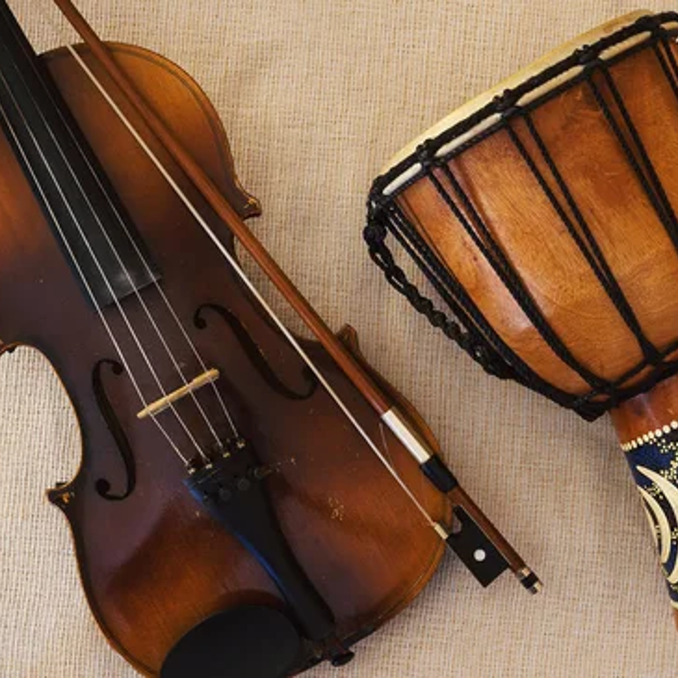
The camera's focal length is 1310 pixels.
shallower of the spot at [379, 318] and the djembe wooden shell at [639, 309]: The djembe wooden shell at [639, 309]
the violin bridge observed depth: 0.635 metres
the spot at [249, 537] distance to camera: 0.641 metres
